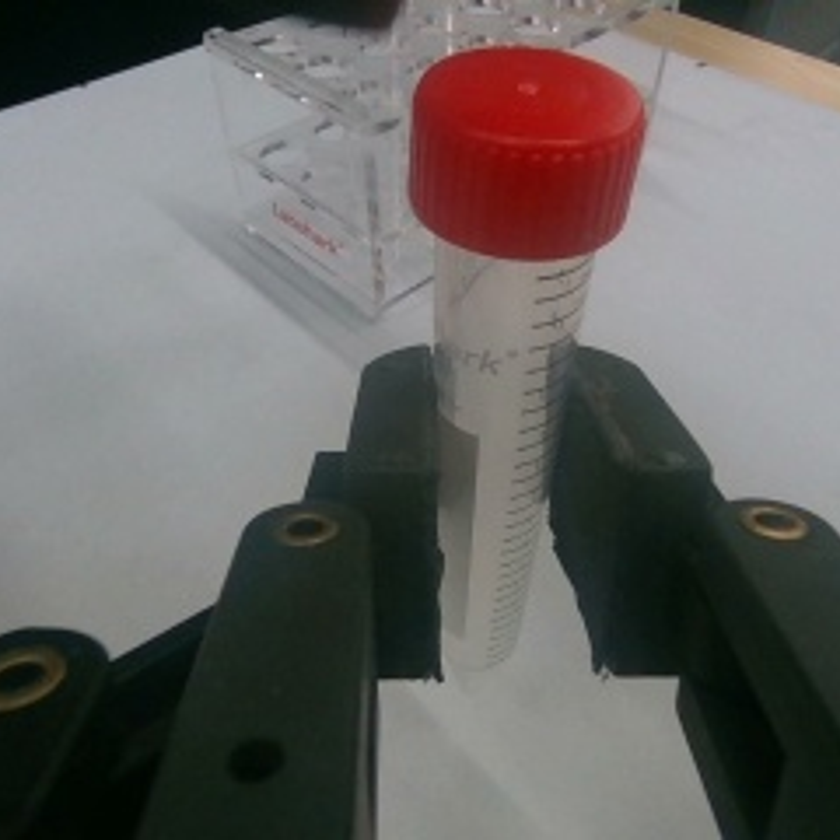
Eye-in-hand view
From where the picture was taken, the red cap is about 6.3 centimetres away.
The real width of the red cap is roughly 2.0 centimetres.
